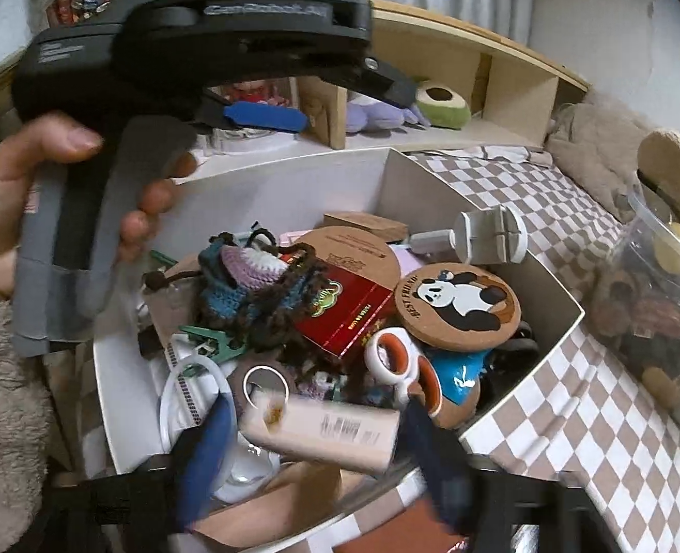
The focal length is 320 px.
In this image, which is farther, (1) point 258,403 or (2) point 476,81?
(2) point 476,81

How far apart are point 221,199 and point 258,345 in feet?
0.494

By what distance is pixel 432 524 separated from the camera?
162 mm

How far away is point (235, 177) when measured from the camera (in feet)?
0.870

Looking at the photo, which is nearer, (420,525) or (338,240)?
(420,525)

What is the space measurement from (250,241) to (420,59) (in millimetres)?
804

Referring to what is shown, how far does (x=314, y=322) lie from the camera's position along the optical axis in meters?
0.186

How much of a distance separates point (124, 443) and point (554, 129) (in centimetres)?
113.1

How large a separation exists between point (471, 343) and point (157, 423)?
0.722ft

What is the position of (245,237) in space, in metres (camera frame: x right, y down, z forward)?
(-0.080, -0.035, 0.264)

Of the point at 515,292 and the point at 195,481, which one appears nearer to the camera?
the point at 195,481

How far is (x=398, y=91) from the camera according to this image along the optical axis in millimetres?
129

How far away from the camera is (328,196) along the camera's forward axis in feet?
1.123

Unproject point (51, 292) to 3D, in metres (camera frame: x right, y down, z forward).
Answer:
(-0.115, 0.001, 0.089)

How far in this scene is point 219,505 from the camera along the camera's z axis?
5.34 inches

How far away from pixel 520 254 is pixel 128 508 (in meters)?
0.279

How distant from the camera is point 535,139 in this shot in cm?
78.8

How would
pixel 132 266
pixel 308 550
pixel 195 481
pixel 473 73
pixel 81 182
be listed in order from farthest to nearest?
pixel 473 73
pixel 132 266
pixel 308 550
pixel 81 182
pixel 195 481

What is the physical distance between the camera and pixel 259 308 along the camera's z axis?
17.9 cm

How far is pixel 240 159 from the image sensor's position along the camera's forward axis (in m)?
0.506

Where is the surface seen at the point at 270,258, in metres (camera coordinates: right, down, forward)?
(-0.042, -0.011, 0.193)

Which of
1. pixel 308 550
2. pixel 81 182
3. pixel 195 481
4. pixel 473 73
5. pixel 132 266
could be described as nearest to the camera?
pixel 195 481

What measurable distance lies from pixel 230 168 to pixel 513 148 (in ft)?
2.195
